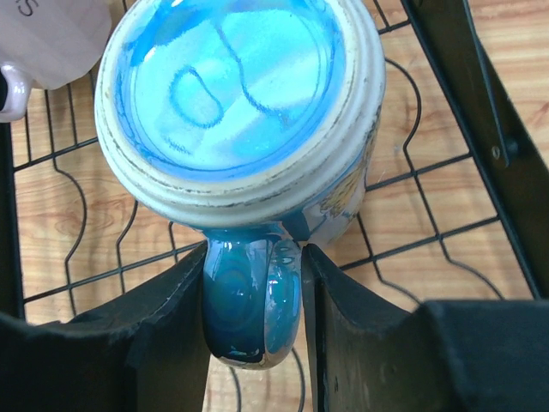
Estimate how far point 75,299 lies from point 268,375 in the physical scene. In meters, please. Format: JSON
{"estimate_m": 0.138}
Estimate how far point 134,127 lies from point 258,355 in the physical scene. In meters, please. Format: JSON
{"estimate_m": 0.079}
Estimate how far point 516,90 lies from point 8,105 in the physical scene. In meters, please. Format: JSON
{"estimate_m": 0.319}
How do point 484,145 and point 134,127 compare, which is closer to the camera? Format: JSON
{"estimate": "point 134,127"}
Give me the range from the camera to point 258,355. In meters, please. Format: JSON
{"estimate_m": 0.113}
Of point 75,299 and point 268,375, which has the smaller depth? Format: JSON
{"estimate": "point 268,375"}
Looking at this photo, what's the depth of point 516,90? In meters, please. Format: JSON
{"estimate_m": 0.220}
